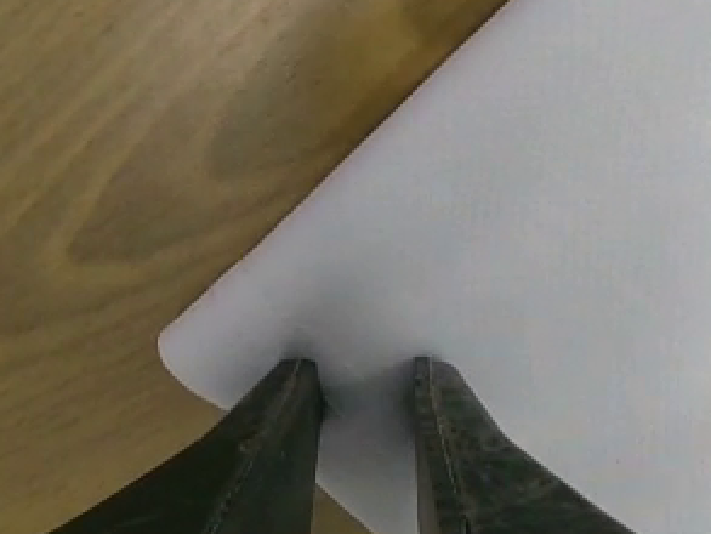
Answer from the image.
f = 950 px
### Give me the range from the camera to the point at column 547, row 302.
Around 14.3 cm.

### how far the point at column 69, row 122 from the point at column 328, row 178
Close to 3.9 cm.

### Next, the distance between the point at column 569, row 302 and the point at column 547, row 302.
They're about 0.3 cm apart.

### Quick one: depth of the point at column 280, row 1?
Close to 13.2 cm.

